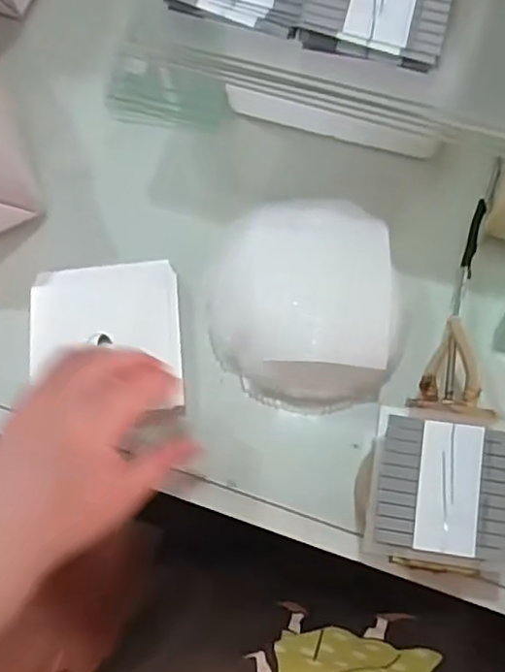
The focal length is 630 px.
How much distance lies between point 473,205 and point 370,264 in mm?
103

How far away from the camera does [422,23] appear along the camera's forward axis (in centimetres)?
37.4

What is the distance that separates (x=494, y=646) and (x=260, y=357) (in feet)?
0.998

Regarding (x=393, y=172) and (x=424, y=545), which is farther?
(x=393, y=172)

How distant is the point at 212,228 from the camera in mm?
502

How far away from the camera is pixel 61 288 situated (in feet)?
1.497

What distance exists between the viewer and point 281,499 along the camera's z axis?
41.3cm

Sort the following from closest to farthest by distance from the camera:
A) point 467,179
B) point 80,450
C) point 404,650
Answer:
point 80,450 < point 404,650 < point 467,179

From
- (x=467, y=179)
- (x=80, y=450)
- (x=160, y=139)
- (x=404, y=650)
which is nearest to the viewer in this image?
(x=80, y=450)

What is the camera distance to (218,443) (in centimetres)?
42.7

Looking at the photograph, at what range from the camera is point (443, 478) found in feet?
1.210

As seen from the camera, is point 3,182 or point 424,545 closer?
point 424,545

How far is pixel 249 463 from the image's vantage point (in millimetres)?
424

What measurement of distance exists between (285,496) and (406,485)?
8.5cm

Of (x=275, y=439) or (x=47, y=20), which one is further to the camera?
(x=47, y=20)

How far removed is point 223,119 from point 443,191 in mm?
181

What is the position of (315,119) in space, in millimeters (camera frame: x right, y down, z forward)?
(49, -165, 505)

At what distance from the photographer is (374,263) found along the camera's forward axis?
424 millimetres

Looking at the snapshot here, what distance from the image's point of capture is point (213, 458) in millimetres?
423

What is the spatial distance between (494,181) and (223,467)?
28.4cm

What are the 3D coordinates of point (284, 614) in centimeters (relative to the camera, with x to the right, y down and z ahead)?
(2.2, 19.0, 41.7)

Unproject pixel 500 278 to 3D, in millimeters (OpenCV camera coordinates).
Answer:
(180, -41, 461)

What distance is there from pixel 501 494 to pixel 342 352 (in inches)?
5.13
